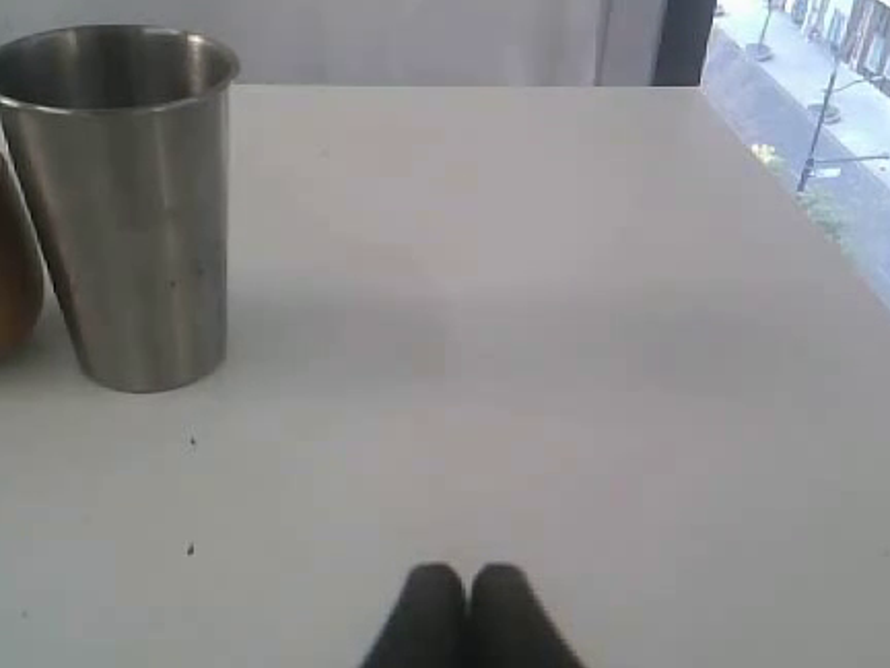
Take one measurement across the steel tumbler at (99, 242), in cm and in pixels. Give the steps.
Actual span ≈ 13.7 cm
Edges: (93, 379), (110, 24)
Span in the image = √((110 − 93)² + (379 − 24)²) = 355 px
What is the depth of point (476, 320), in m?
0.485
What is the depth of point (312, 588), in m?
0.335
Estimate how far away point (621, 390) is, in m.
0.444
